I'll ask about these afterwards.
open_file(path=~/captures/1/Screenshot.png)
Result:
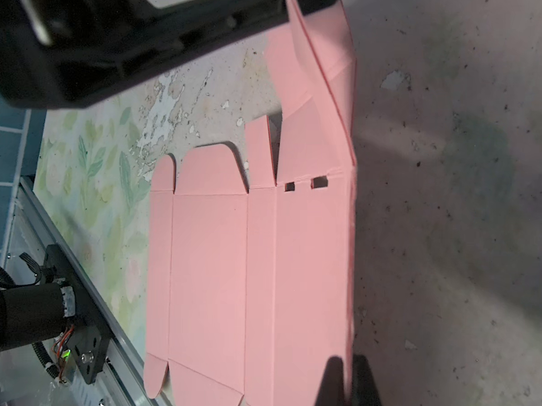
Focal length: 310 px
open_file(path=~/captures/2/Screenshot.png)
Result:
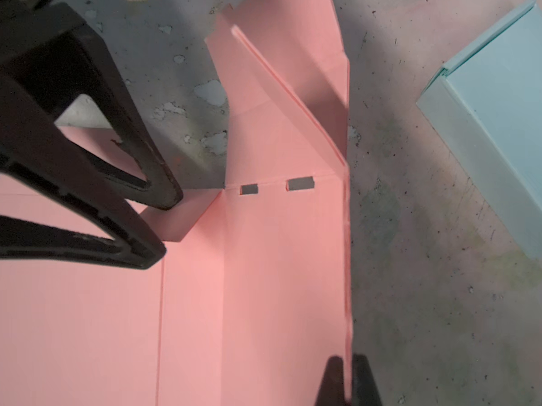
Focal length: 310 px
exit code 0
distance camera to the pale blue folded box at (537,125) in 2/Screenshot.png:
17.7 cm
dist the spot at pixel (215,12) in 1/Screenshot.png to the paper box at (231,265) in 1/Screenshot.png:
18.5 cm
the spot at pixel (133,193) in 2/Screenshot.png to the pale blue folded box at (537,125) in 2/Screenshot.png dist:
25.6 cm
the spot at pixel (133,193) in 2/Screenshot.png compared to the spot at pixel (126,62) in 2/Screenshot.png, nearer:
the spot at pixel (133,193) in 2/Screenshot.png
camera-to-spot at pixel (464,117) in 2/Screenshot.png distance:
18.8 cm
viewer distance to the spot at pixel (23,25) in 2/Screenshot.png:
12.0 cm
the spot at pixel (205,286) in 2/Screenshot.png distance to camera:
18.8 cm
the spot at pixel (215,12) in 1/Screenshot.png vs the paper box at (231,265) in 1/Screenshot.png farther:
the paper box at (231,265) in 1/Screenshot.png
